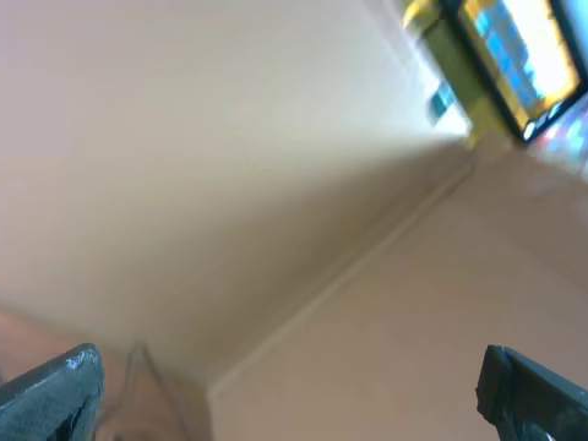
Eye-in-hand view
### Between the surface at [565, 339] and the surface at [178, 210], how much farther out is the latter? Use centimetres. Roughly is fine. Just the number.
18

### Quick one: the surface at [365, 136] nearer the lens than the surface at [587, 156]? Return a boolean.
True

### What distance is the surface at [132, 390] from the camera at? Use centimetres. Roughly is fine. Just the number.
72

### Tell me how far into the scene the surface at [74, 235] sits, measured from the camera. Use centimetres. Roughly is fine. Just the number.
62

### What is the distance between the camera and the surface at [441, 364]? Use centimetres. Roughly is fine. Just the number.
55

